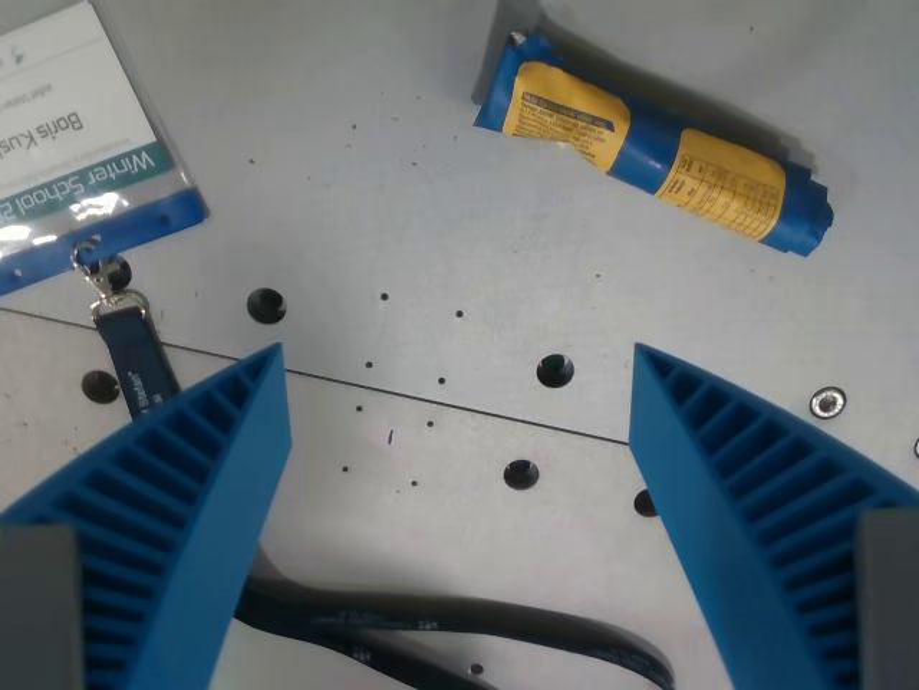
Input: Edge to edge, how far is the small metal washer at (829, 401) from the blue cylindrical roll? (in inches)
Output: 3.6 in.
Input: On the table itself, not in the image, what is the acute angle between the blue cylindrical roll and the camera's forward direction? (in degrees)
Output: 68 degrees.
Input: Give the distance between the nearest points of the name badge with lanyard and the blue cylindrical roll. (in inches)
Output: 6.8 in.
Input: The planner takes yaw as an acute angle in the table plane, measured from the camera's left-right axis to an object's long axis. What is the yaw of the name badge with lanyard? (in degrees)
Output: 77 degrees.
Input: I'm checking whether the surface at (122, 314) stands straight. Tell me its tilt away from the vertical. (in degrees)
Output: 82 degrees.
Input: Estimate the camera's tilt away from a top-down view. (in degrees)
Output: 25 degrees.
